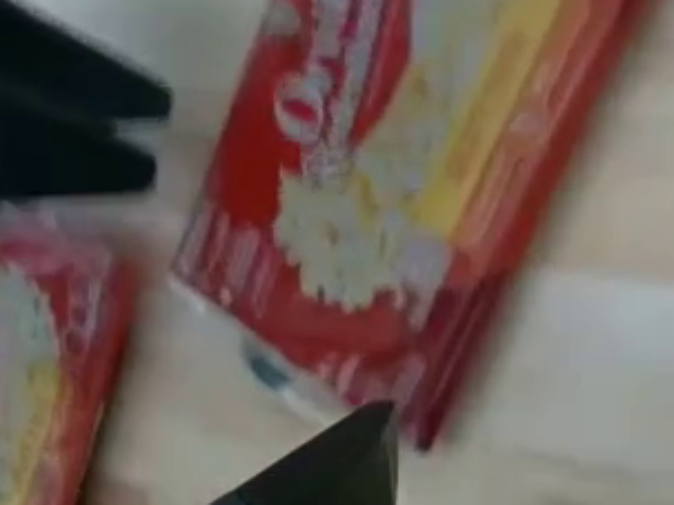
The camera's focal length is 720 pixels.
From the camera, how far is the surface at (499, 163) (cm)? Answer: roughly 13.8 cm
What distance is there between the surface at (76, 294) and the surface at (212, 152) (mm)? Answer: roughly 70 mm
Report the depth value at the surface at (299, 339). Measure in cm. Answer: roughly 18.0 cm
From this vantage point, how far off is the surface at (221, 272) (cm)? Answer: roughly 20.7 cm
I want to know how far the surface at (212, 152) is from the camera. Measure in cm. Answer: roughly 22.6 cm
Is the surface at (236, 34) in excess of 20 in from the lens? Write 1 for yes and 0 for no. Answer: 0
